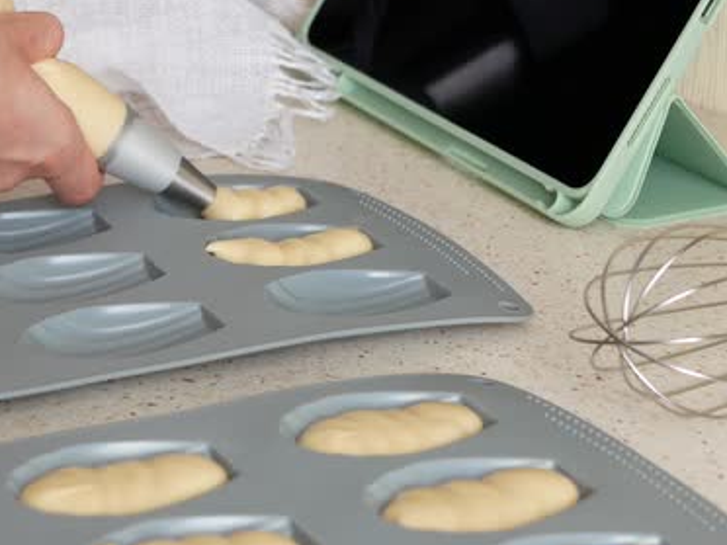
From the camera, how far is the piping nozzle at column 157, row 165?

around 78.9 cm

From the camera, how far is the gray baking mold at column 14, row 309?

around 73.9 cm

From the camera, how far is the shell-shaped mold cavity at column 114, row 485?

around 66.0 cm

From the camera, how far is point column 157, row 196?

around 82.5 cm

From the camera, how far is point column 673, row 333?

around 77.7 cm

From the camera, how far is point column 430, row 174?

around 89.5 cm

